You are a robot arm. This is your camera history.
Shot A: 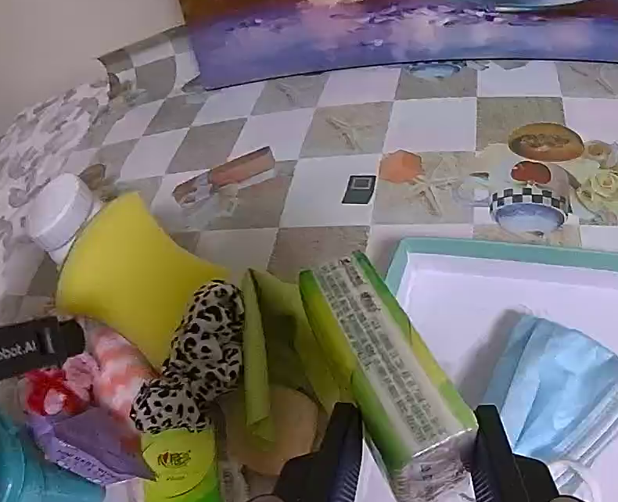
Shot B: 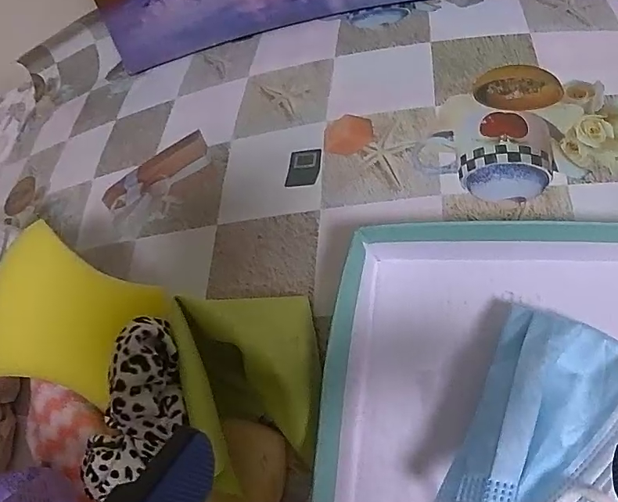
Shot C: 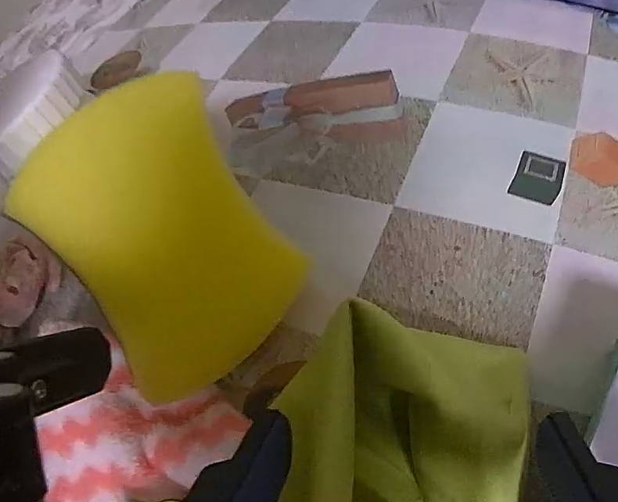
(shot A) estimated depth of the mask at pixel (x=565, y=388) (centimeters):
19
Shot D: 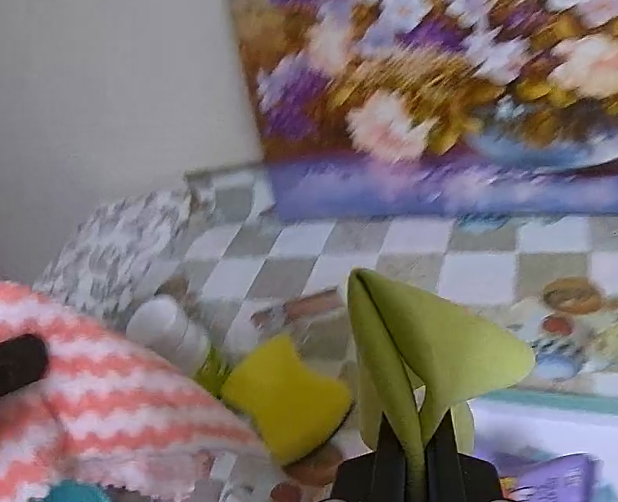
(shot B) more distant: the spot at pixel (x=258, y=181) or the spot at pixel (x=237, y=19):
spot at pixel (x=237, y=19)
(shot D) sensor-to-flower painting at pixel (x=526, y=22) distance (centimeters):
35
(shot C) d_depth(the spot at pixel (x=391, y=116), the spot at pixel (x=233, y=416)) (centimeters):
6
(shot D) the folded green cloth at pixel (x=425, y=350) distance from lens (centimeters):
10
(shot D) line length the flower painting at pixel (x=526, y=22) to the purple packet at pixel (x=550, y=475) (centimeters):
36
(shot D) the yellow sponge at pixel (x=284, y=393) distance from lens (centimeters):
35
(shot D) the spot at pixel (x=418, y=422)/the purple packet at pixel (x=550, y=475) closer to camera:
spot at pixel (x=418, y=422)
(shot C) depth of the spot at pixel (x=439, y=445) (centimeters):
11
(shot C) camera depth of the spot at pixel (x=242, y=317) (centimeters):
16
